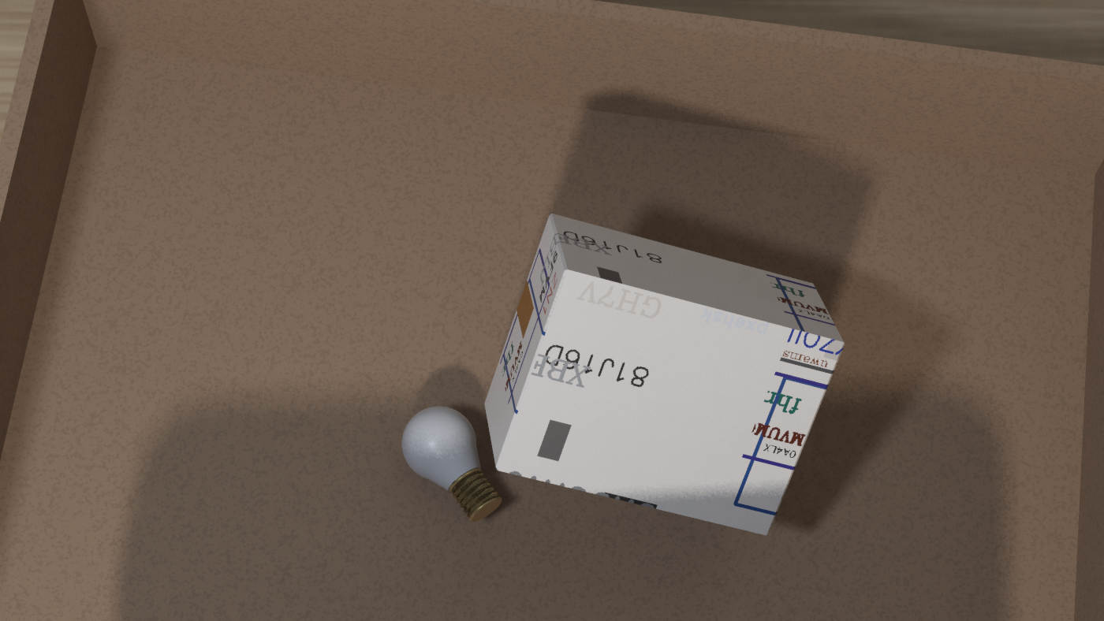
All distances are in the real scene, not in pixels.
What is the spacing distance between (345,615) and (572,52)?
0.724 ft

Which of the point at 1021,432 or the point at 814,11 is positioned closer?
the point at 1021,432

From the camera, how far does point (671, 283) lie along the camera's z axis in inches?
30.70

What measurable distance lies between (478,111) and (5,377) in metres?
0.205

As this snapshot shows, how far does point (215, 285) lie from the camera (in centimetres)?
87.5

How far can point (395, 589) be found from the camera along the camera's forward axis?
2.731ft

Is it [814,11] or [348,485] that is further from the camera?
[814,11]

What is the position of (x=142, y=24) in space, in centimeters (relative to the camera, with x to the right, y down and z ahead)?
(-15.5, -10.8, 89.1)

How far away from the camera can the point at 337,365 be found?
864 millimetres

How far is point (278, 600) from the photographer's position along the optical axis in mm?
830

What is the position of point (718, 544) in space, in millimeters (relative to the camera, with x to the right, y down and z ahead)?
(60, 83, 842)

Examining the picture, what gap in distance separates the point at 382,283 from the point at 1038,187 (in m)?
0.252

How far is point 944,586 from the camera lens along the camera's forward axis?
838 millimetres

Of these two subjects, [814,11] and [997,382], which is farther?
[814,11]

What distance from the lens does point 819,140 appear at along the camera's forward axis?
90.5 centimetres

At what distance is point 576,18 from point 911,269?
16.0cm

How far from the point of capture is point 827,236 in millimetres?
889

